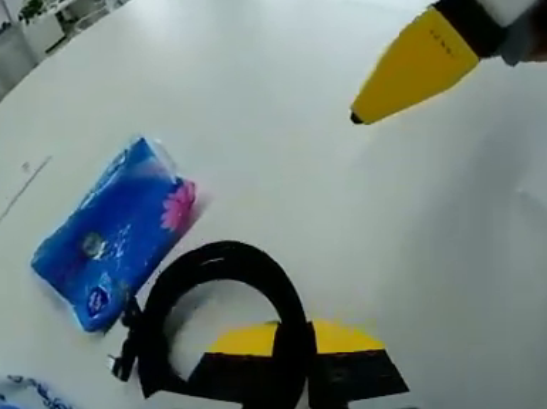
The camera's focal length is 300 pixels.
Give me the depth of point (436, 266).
15.2 centimeters
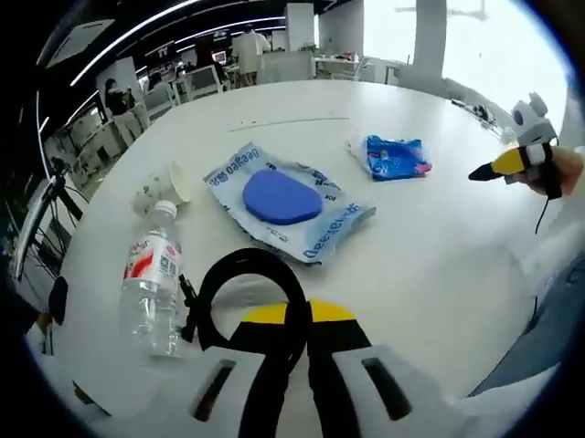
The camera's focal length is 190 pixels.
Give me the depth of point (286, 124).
40.5 centimeters
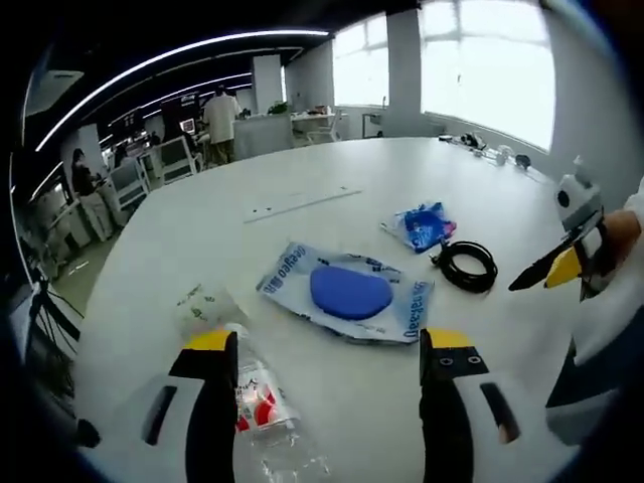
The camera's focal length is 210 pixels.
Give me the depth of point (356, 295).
25.2 centimeters
